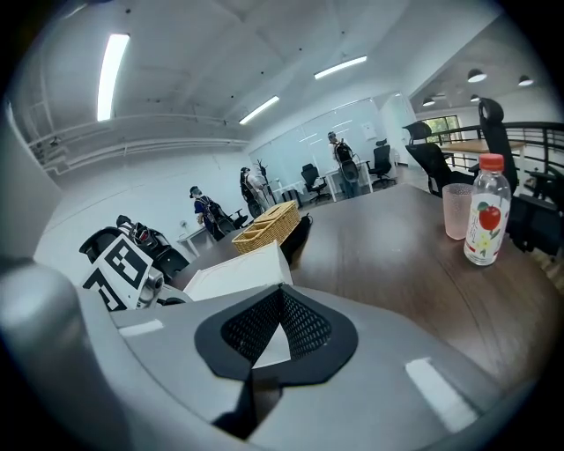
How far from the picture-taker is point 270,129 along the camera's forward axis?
3803 millimetres

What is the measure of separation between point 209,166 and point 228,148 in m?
1.165

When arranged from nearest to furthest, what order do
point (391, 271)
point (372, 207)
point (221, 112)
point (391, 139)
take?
point (391, 271), point (372, 207), point (391, 139), point (221, 112)

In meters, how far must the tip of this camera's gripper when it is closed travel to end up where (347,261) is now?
0.227

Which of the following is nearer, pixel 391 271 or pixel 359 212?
pixel 391 271

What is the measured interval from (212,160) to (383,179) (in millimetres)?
4664

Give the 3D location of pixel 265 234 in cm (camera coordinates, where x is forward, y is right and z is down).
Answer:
(42.4, -5.5, 4.4)

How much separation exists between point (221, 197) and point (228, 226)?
1.259 m

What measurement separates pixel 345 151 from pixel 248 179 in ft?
6.813

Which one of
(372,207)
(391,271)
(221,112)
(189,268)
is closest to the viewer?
(391,271)

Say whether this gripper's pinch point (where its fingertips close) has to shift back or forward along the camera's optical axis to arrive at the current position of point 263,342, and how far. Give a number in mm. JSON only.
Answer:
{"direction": "back", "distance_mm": 32}

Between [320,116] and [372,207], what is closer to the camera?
[372,207]

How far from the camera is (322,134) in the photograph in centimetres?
331.0

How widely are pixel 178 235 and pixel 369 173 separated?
4610 millimetres

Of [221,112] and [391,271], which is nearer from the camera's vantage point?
[391,271]

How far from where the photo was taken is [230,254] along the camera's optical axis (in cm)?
60.5

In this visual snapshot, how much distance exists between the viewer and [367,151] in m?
3.010

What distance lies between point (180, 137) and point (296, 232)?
357.8 cm

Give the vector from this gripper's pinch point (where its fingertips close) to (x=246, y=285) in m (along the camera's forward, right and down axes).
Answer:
(0.113, -0.058, 0.063)

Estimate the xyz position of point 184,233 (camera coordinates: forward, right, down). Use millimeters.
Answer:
(2517, -2142, 283)

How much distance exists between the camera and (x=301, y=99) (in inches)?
119.35

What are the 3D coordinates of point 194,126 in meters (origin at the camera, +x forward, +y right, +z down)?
(2.608, -2.265, -2.423)

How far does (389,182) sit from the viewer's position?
2.683 m

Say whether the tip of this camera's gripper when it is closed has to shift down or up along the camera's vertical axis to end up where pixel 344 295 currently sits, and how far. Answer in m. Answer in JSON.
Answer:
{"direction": "down", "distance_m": 0.076}

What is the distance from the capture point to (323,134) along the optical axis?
10.800 ft

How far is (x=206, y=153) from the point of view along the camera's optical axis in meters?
3.262

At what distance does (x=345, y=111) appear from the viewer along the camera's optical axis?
2.801 m
